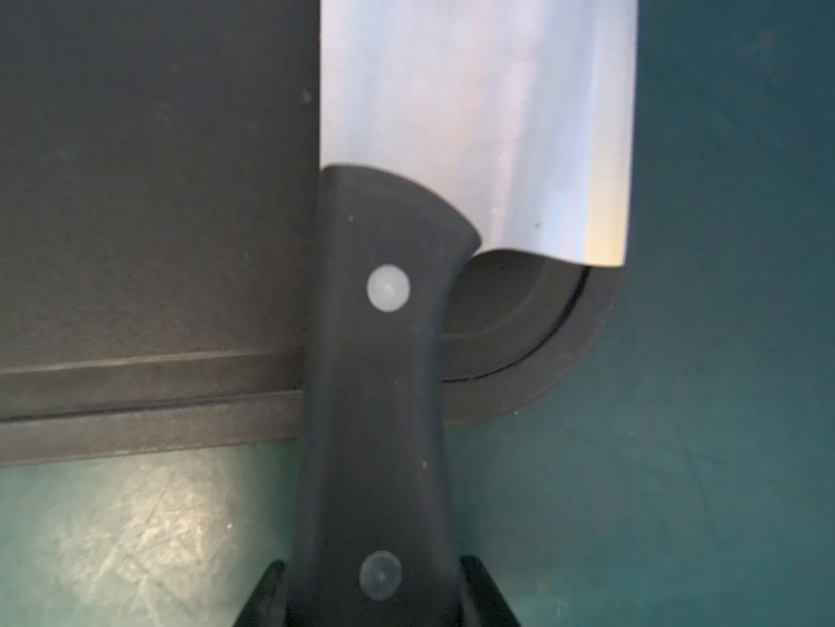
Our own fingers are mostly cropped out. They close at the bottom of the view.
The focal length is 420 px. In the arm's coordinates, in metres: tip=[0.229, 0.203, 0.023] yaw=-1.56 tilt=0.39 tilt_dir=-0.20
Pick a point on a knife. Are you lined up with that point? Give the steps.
Knife: pixel (472, 115)
Spot straight below the gripper: (377, 606)
Gap right in the picture ≈ 0.020 m
Gap up in the picture ≈ 0.102 m
Picture right, in the arm's axes = (cos(yaw), sin(yaw)) = (cos(-1.56), sin(-1.56)) = (0.011, -1.000)
Picture up, in the arm's axes = (-sin(yaw), cos(yaw)) = (1.000, 0.011)
Move = gap right × picture right + gap up × picture up = 0.020 × (0.011, -1.000) + 0.102 × (1.000, 0.011) = (0.102, -0.019) m
Target = tip + move = (0.229, 0.203) + (0.102, -0.019) = (0.331, 0.184) m
Distance to move = √(0.102² + (-0.019)²) = 0.104 m
Lined up (within 0.02 m)? 0.104 ≥ 0.02, so no
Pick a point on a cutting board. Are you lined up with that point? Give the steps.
Cutting board: pixel (21, 193)
Spot straight below the gripper: (377, 606)
Gap right in the picture ≈ -0.078 m
Gap up in the picture ≈ 0.086 m
Picture right, in the arm's axes = (cos(yaw), sin(yaw)) = (cos(-1.56), sin(-1.56)) = (0.011, -1.000)
Picture up, in the arm's axes = (-sin(yaw), cos(yaw)) = (1.000, 0.011)
Move = gap right × picture right + gap up × picture up = -0.078 × (0.011, -1.000) + 0.086 × (1.000, 0.011) = (0.085, 0.079) m
Target = tip + move = (0.229, 0.203) + (0.085, 0.079) = (0.314, 0.282) m
Distance to move = √(0.085² + 0.079²) = 0.116 m
Lined up (within 0.02 m)? 0.116 ≥ 0.02, so no
